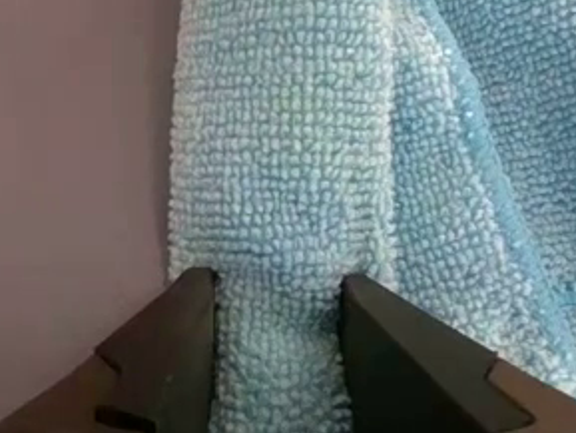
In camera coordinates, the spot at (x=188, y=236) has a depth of 108 millimeters.
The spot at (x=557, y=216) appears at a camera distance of 129 millimeters.
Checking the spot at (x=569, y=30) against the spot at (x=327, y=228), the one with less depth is the spot at (x=327, y=228).
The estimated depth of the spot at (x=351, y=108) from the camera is 108 millimeters.
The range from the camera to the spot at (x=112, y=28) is 120 millimeters.
